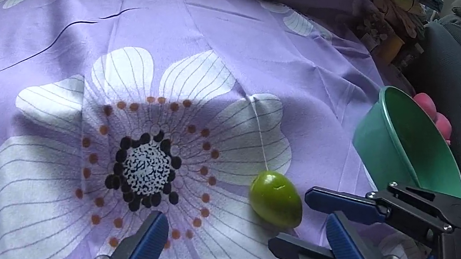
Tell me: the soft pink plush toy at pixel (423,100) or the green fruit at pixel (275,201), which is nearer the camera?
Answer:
the green fruit
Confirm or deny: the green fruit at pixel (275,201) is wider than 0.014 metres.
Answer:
yes
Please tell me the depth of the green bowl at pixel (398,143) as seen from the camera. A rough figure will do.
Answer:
~17 centimetres
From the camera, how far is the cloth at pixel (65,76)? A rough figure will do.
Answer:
~13 centimetres
